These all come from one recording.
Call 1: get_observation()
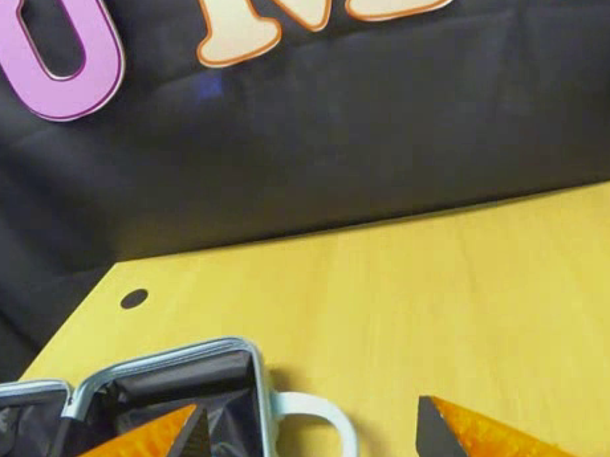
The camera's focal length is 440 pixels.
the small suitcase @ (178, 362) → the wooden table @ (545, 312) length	413 mm
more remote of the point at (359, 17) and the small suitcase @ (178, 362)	the point at (359, 17)
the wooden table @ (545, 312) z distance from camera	418 mm
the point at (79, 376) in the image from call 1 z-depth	527 mm
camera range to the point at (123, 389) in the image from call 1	431 mm
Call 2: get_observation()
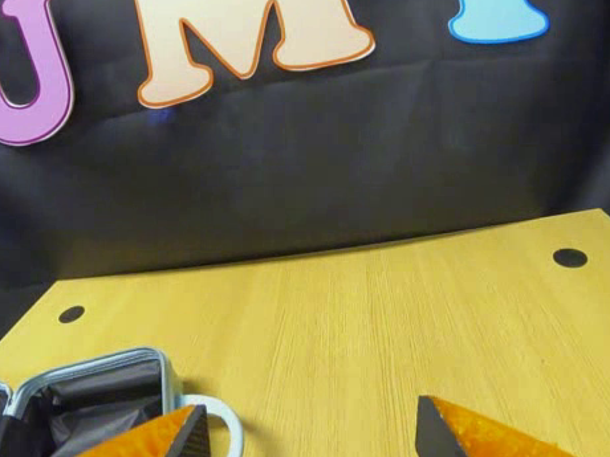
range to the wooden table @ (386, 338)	519 mm
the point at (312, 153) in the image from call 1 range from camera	621 mm
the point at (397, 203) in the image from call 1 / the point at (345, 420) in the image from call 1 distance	409 mm
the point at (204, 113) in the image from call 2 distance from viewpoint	623 mm
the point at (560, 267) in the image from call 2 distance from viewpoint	565 mm
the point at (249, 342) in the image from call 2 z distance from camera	562 mm
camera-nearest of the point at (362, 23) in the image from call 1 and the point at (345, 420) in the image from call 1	the point at (345, 420) in the image from call 1
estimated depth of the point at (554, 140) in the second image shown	640 mm
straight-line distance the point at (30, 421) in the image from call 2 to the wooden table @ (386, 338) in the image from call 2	470 mm
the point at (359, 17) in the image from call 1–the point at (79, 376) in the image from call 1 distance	697 mm
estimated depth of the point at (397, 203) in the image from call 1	651 mm
